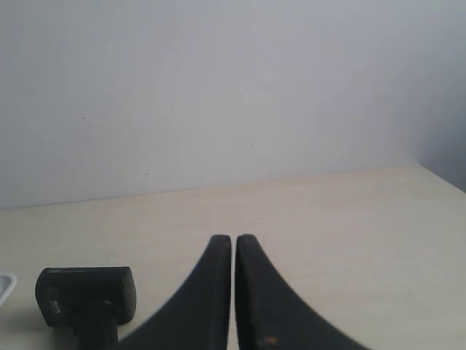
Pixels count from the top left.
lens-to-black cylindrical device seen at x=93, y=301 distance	14.7 inches
